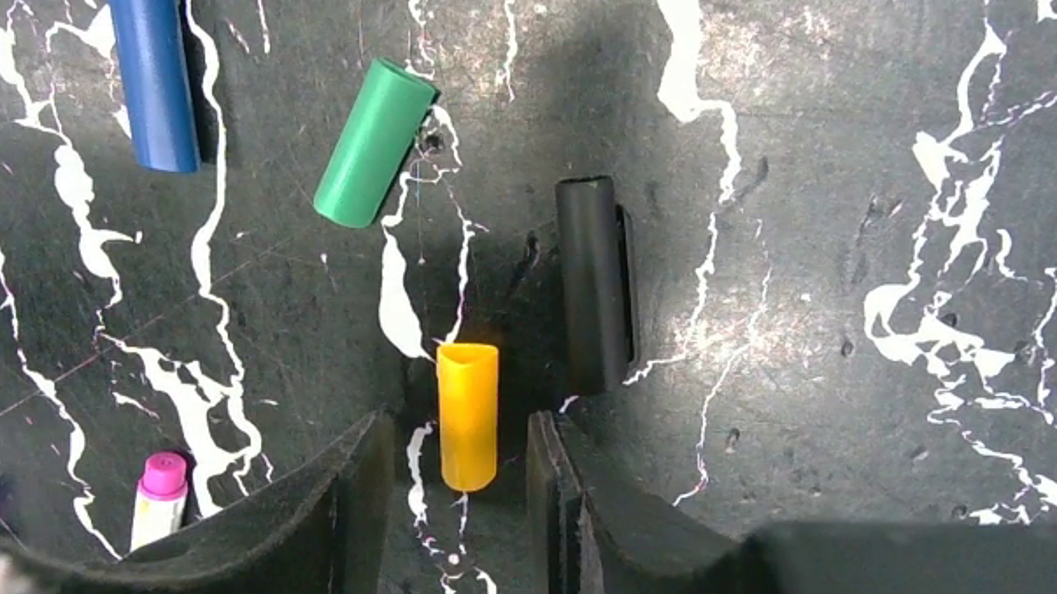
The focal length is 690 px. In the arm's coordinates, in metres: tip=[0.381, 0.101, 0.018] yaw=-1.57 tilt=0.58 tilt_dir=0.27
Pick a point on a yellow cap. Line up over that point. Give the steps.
Yellow cap: pixel (467, 365)
Where the gripper would land: (459, 424)
Offset right in the image ≈ 0.003 m
Offset up in the image ≈ 0.015 m
Image right, in the arm's axes = (cos(yaw), sin(yaw)) = (cos(-1.57), sin(-1.57)) = (0.001, -1.000)
Image up, in the arm's axes = (-sin(yaw), cos(yaw)) = (1.000, 0.001)
Move = offset right × image right + offset up × image up = 0.003 × (0.001, -1.000) + 0.015 × (1.000, 0.001) = (0.015, -0.003) m
Target = tip + move = (0.381, 0.101) + (0.015, -0.003) = (0.396, 0.098) m
Distance to move = √(0.015² + (-0.003)²) = 0.015 m
Lined up already (within 0.02 m)? 0.015 < 0.02, so yes
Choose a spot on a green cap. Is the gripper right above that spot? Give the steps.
Green cap: pixel (388, 111)
Where the gripper would land: (459, 424)
Offset right in the image ≈ -0.011 m
Offset up in the image ≈ 0.064 m
Image right, in the arm's axes = (cos(yaw), sin(yaw)) = (cos(-1.57), sin(-1.57)) = (0.001, -1.000)
Image up, in the arm's axes = (-sin(yaw), cos(yaw)) = (1.000, 0.001)
Move = offset right × image right + offset up × image up = -0.011 × (0.001, -1.000) + 0.064 × (1.000, 0.001) = (0.064, 0.011) m
Target = tip + move = (0.381, 0.101) + (0.064, 0.011) = (0.445, 0.112) m
Distance to move = √(0.064² + 0.011²) = 0.065 m
Lined up (within 0.02 m)? 0.065 ≥ 0.02, so no
